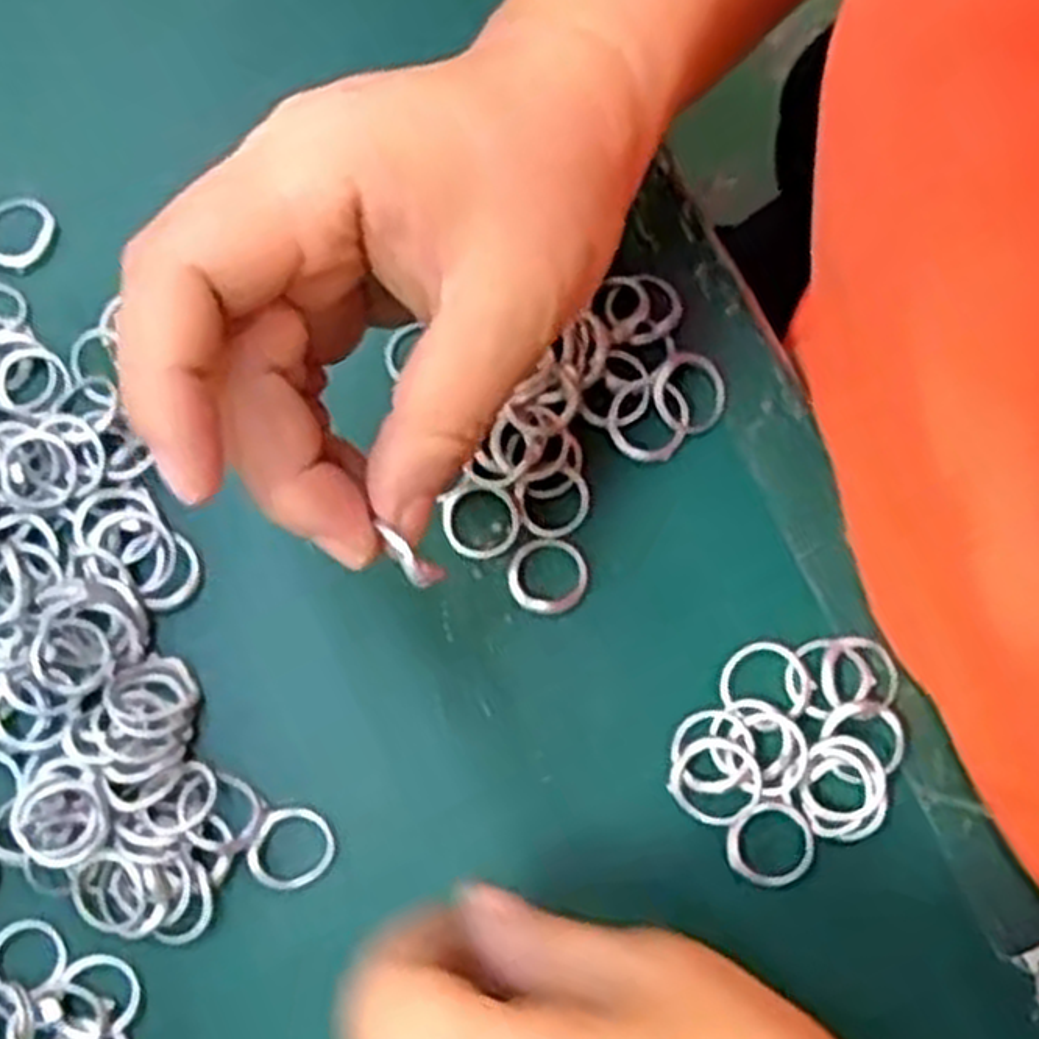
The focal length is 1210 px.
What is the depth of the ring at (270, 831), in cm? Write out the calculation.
Edge pixels: (244, 850), (337, 850)
True size: about 2.4 cm
Apparent size = 337 - 244 = 93 px
Distance = focal length * true size / apparent size = 1210 * 2.4 / 93 = 31.2 cm
